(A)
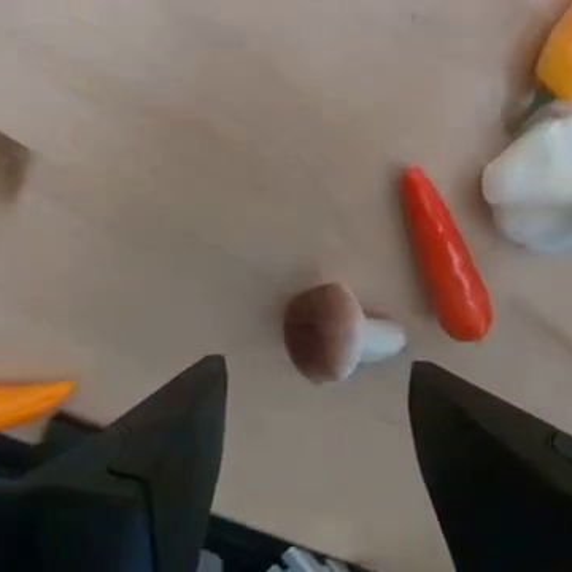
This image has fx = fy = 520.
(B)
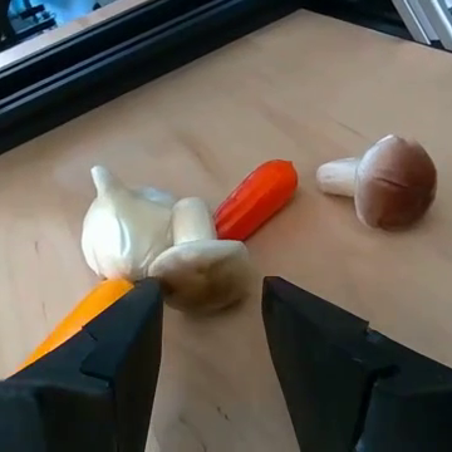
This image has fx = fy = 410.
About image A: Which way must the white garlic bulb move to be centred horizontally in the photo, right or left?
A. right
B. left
B
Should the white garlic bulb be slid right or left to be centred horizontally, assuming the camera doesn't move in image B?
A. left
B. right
B
